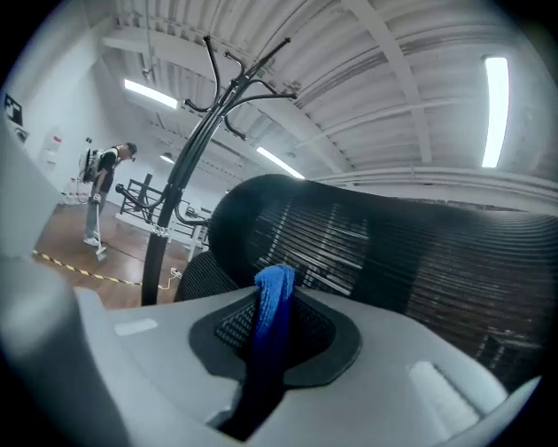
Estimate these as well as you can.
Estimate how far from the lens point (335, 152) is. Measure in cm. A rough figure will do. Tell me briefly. In camera coordinates, point (335, 152) has a depth of 228 centimetres.
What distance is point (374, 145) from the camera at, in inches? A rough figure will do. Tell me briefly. Measured from the camera, point (374, 145) is 71 inches away.
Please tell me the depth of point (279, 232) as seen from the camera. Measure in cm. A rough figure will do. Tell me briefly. Point (279, 232) is at a depth of 13 centimetres.
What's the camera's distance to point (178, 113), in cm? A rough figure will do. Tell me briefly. Point (178, 113) lies at roughly 231 centimetres from the camera.
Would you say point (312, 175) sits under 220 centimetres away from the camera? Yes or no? No.
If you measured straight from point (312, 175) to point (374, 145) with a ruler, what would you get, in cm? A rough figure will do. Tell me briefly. The real-world distance between point (312, 175) and point (374, 145) is approximately 188 centimetres.
